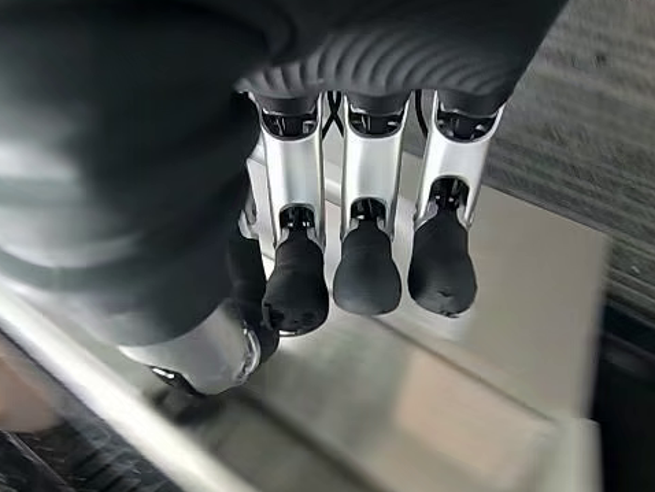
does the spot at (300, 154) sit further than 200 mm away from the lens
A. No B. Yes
A.
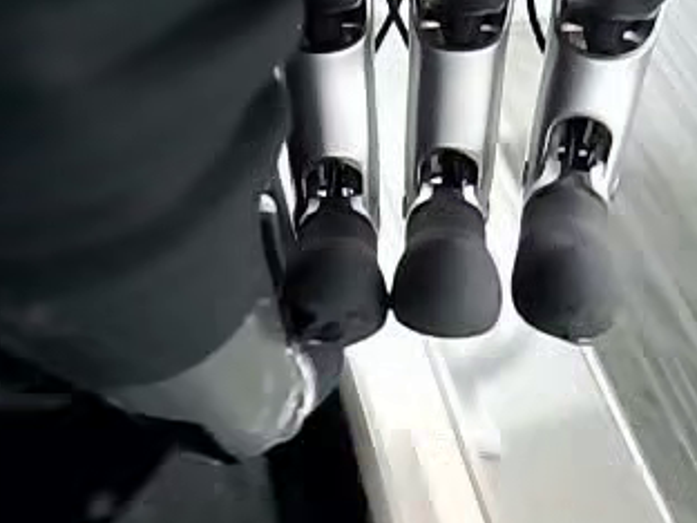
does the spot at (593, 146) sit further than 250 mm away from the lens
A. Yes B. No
B.
